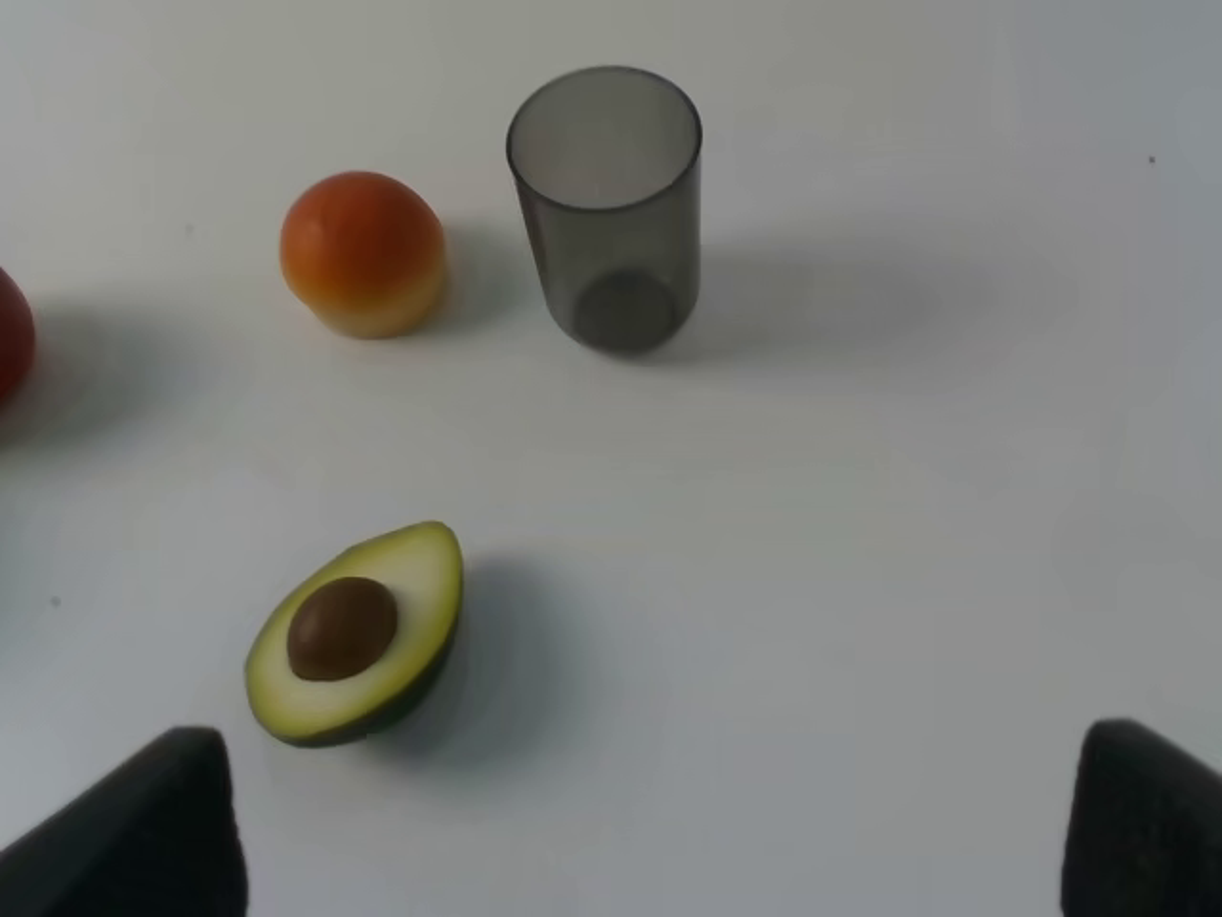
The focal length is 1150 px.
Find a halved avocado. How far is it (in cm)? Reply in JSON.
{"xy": [356, 635], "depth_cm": 37.3}
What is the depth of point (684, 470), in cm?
44.3
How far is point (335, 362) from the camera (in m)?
0.480
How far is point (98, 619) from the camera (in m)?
0.430
